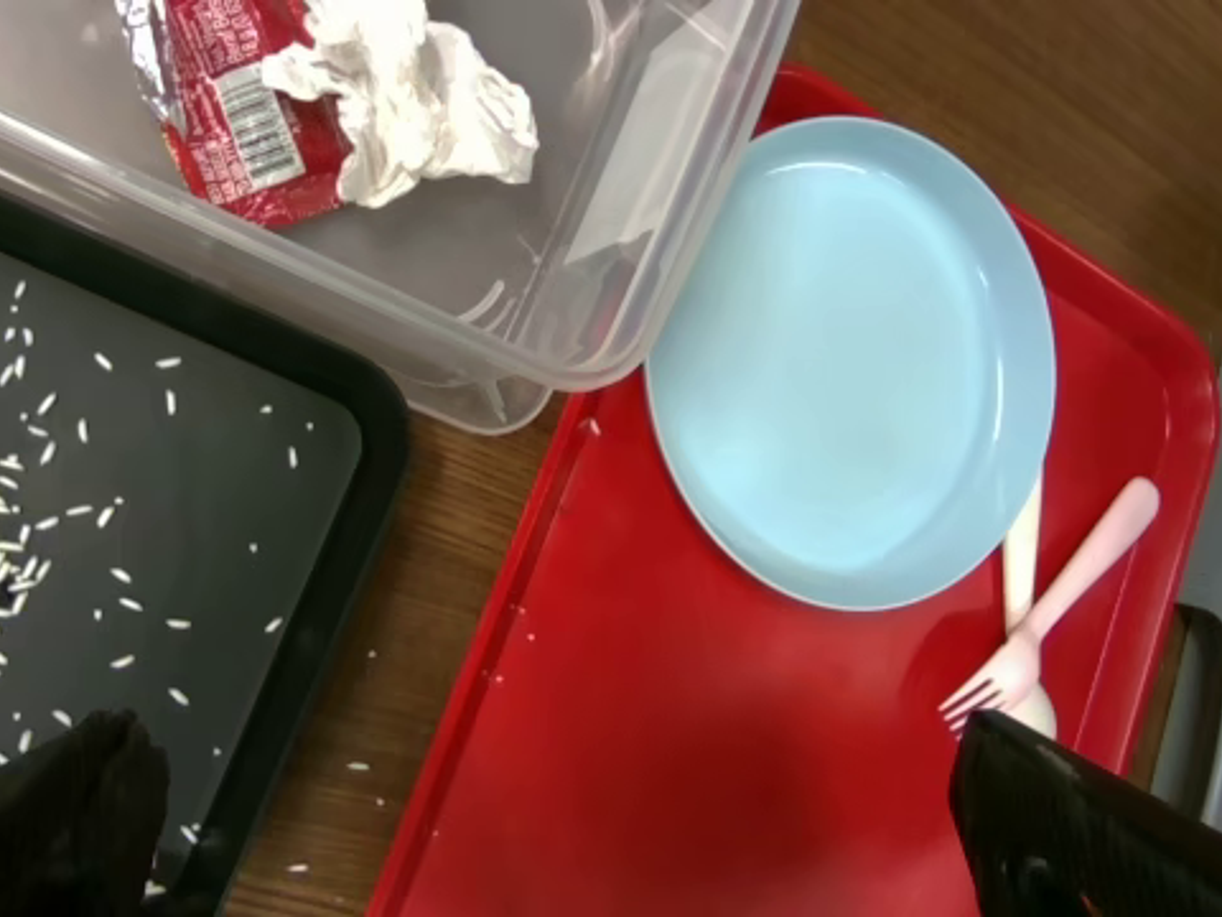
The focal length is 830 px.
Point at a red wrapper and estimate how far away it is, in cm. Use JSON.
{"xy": [260, 149], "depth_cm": 24.4}
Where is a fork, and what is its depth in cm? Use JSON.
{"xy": [1001, 683], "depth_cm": 32.8}
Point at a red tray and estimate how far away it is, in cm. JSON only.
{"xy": [691, 760], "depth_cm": 30.6}
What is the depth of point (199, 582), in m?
0.25
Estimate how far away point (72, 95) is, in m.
0.24
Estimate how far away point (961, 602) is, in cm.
34.7
